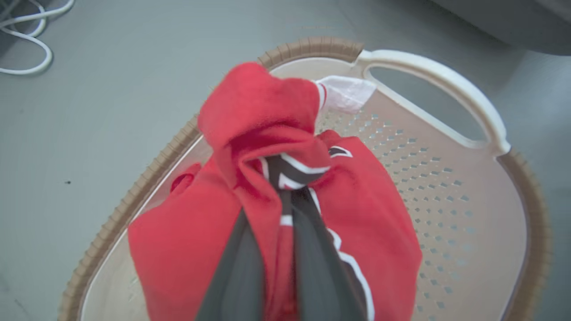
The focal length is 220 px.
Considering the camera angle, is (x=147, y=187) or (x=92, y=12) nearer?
(x=147, y=187)

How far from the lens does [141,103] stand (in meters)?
0.327

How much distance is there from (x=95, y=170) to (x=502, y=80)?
2.025 feet

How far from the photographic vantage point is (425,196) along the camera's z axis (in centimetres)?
20.8

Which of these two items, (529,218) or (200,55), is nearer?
(529,218)

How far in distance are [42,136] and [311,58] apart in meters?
0.436

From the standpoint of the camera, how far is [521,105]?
11.78 inches

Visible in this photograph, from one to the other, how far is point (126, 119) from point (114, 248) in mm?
238

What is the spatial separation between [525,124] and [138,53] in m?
0.592

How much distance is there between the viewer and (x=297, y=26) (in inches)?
13.56

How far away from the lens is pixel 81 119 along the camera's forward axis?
325 mm

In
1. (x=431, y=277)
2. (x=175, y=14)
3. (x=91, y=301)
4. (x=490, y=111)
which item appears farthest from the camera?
(x=175, y=14)

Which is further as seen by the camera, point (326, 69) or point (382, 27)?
point (382, 27)

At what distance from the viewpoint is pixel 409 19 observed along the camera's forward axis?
0.342 meters

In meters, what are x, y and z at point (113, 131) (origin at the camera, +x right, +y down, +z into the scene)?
(-0.259, -0.033, 0.320)

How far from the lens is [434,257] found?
0.595ft

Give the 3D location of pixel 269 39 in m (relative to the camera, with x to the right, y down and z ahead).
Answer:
(-0.025, -0.181, 0.341)

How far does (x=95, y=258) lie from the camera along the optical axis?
0.143m

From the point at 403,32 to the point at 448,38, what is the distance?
0.069 metres

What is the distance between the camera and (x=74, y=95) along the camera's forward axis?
0.334 metres

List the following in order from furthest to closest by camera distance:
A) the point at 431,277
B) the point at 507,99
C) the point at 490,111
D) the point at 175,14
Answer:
the point at 175,14
the point at 507,99
the point at 431,277
the point at 490,111

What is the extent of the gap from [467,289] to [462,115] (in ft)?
0.830

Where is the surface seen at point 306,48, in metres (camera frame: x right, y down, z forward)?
(0.015, -0.077, 0.159)
